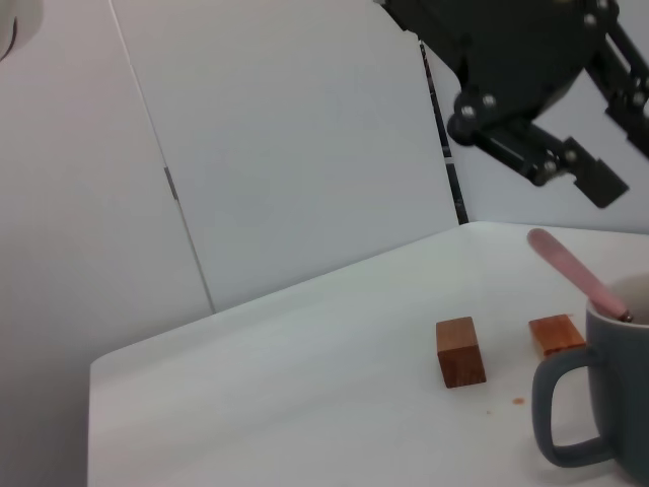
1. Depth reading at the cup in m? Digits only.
0.304
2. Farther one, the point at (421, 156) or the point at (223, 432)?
point at (421, 156)
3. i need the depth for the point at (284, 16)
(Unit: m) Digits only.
0.839
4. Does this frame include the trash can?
Nope.
